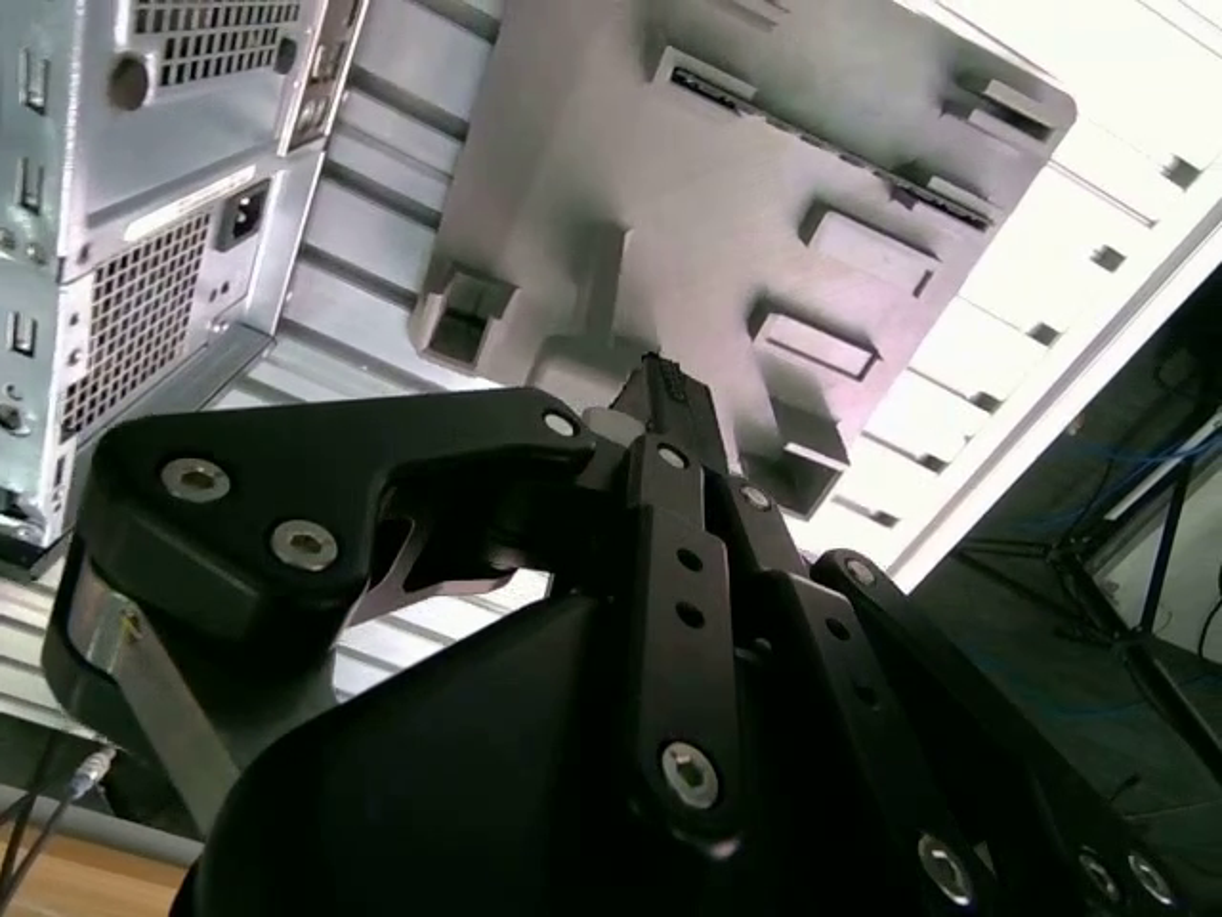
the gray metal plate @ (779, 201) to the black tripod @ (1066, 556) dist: 121.1 cm
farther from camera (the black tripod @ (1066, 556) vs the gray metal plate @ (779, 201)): the black tripod
